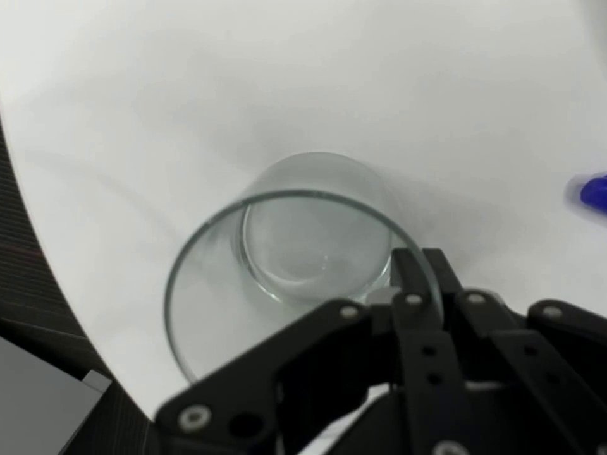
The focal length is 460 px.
The camera sees the spot at pixel (16,352) at a depth of 0.99 m.
The camera sees the spot at pixel (97,112) at a depth of 0.21 m.
The camera sees the spot at pixel (55,383) at a depth of 0.98 m.
The camera sees the spot at pixel (260,273) at a depth of 0.23 m.
The camera sees the spot at pixel (585,244) at a depth of 0.21 m.
The camera sees the spot at pixel (580,23) at a depth of 0.18 m.
The distance of the spot at pixel (55,383) from the spot at pixel (580,23) is about 1.09 m.
The camera depth at the spot at pixel (331,243) is 0.22 m.
